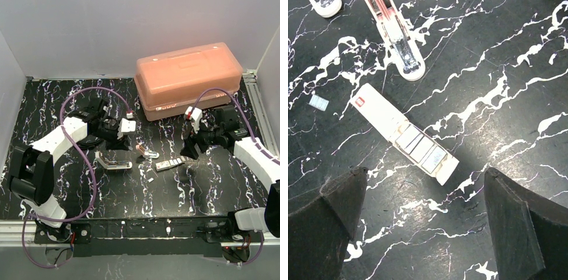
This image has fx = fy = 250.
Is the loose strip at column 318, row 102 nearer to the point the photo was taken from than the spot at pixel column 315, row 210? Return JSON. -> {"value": false}
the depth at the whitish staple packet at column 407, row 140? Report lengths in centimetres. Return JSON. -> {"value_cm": 25.1}
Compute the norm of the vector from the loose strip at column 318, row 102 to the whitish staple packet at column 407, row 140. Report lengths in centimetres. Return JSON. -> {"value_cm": 11.1}
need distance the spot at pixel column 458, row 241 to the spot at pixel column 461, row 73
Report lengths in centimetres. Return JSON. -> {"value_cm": 17.0}
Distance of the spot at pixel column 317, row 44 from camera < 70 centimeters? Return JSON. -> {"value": true}
